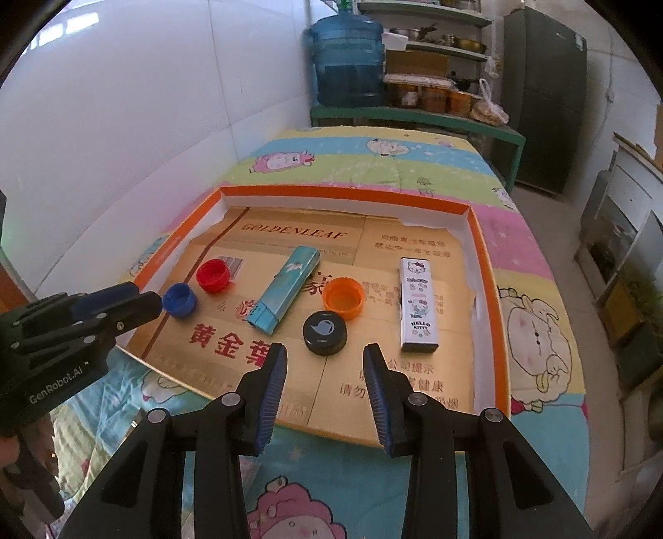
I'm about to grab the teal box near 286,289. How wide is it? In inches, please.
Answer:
0.9 in
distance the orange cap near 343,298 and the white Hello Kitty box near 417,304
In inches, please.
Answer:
2.2 in
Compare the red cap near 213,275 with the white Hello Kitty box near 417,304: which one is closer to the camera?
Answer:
The white Hello Kitty box
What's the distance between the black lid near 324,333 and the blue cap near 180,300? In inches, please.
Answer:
5.1 in
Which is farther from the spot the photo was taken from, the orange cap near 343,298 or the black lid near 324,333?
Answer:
The orange cap
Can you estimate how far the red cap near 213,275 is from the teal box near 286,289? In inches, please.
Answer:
3.0 in
